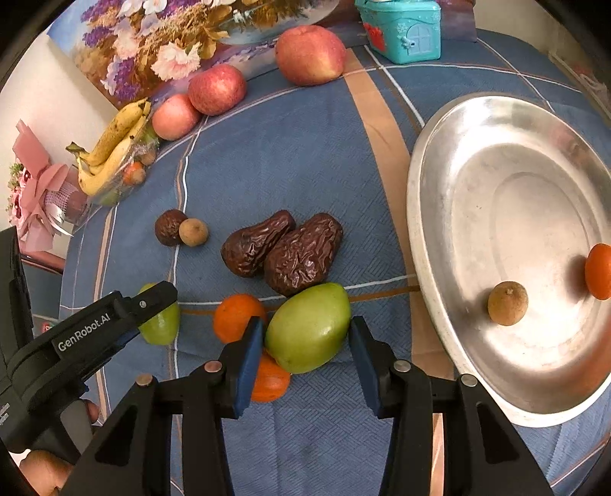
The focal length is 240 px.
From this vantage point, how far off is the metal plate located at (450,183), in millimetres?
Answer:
Somewhere near 128 millimetres.
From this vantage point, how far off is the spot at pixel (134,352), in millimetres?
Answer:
Somewhere near 201 millimetres.
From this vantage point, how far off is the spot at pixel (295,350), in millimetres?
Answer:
Somewhere near 108 millimetres.
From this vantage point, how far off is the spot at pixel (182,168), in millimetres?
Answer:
Somewhere near 238 millimetres.
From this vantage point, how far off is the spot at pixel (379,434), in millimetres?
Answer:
Somewhere near 111 millimetres.
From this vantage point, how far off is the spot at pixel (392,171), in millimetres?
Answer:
Somewhere near 146 millimetres.
